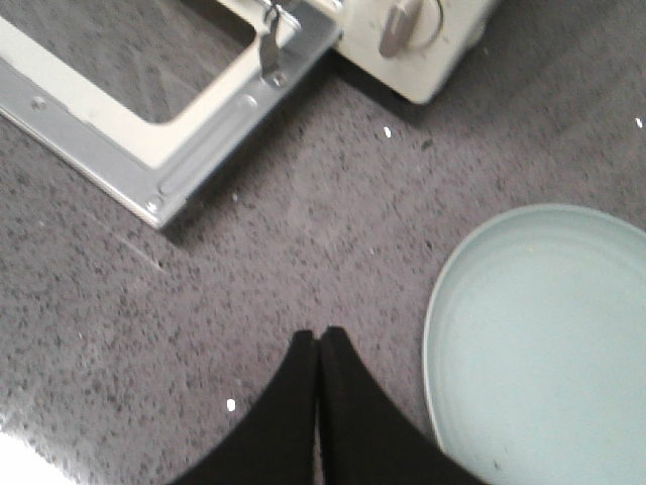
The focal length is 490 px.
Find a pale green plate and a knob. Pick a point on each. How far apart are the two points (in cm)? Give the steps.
Pale green plate: at (545, 332), depth ≈ 28.6 cm
Knob: at (404, 26), depth ≈ 25.1 cm
Gap in the image plane ≈ 18.3 cm
Depth gap = 28.6 - 25.1 = 3.5 cm
Total distance = √(gap in the image plane² + depth gap²) = √(18.3² + 3.5²) = 18.6 cm
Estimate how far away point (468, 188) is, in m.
0.32
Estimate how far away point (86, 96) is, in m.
0.25
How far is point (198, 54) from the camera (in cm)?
31.8
